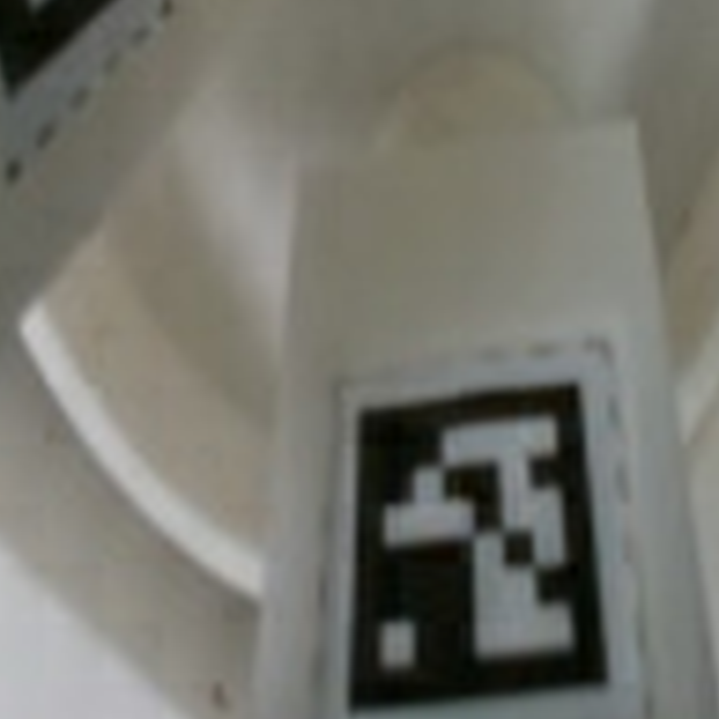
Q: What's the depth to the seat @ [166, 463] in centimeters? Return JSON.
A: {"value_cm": 14.3}
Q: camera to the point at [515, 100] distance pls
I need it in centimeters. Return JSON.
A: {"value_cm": 14.6}
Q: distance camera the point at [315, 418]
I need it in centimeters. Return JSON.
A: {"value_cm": 8.8}
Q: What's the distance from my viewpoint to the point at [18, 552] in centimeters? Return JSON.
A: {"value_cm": 14.7}
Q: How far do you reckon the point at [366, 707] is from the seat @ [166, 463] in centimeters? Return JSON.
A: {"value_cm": 7.1}
